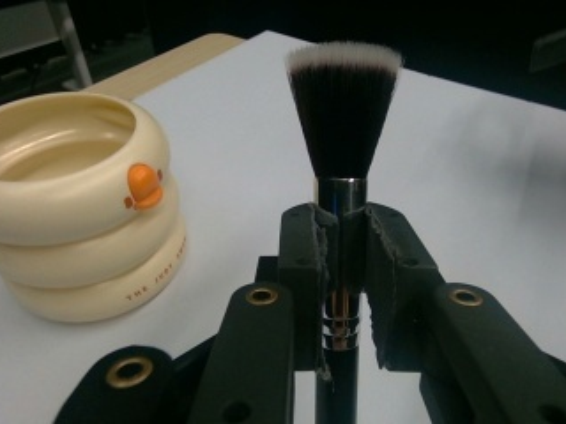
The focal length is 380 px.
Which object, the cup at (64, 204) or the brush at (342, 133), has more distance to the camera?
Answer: The cup
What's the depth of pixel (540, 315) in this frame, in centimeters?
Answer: 24.1 centimeters
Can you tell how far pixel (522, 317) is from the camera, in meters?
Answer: 0.239 meters
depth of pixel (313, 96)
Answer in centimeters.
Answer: 8.1 centimeters
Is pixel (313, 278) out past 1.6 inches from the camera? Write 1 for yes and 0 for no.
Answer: 1
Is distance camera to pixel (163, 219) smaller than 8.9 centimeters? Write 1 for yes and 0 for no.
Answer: 0
